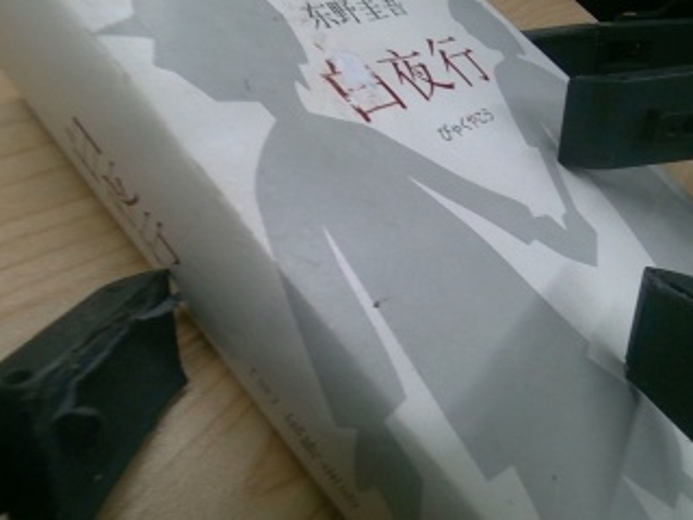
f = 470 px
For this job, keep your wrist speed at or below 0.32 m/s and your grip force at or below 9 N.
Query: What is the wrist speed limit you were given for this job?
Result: 0.32 m/s
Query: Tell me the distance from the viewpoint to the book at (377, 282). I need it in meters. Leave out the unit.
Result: 0.074
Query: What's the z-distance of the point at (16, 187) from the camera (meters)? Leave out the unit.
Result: 0.106
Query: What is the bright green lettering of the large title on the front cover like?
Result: The large title on the front cover is in dark red lettering, not bright green.
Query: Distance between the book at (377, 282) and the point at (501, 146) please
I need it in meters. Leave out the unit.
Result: 0.057
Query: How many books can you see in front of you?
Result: I can see one book.
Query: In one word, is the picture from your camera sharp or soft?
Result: Soft
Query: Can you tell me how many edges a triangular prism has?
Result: A triangular prism has nine edges.
